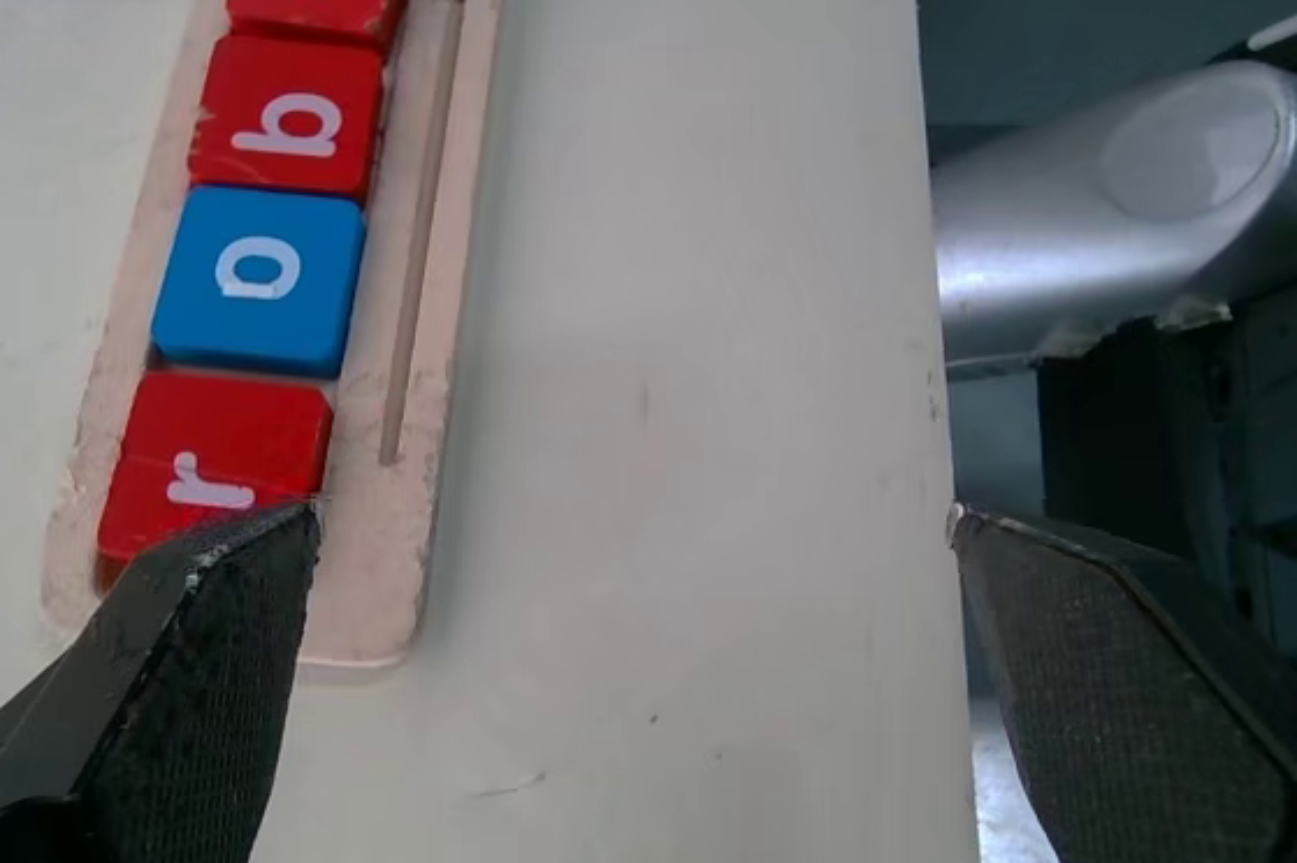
Could a parallel gripper set to 2 in close around the blue block?
[A] Yes
[B] No
Answer:
A
Tell me the distance from the camera to the blue block.
[A] 6.1 in
[B] 3.0 in
Answer:
A
